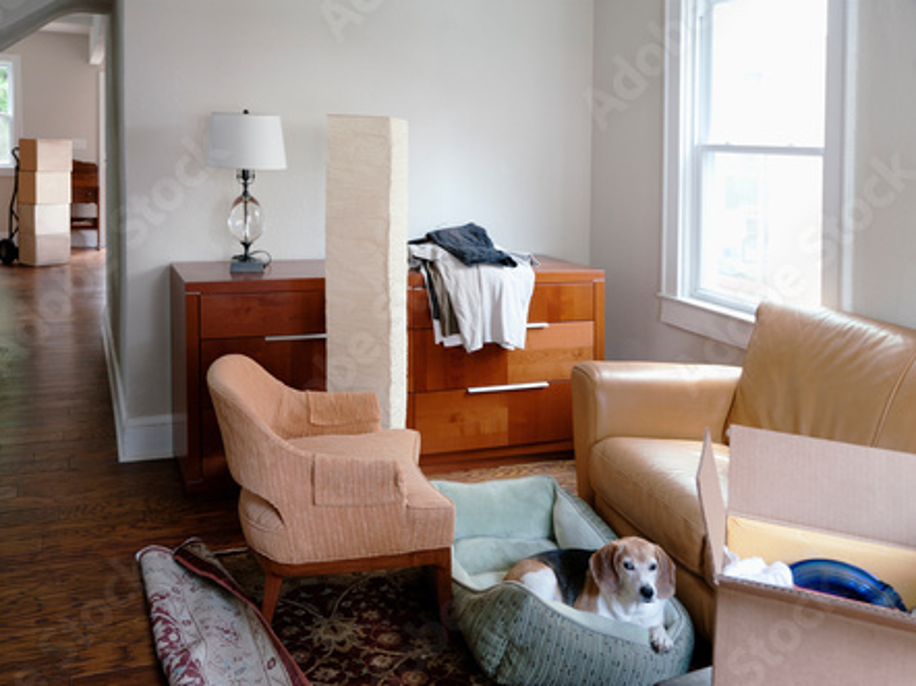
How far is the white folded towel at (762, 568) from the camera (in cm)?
152.1
